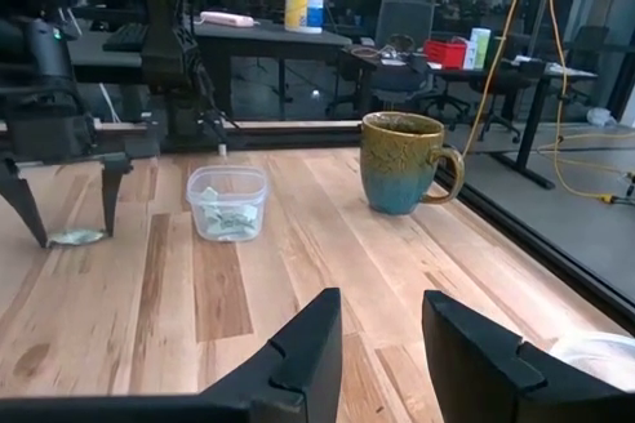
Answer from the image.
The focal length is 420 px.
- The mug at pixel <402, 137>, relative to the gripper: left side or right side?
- Right, I think.
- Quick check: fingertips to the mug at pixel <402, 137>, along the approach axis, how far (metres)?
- 0.386 metres from the fingertips.
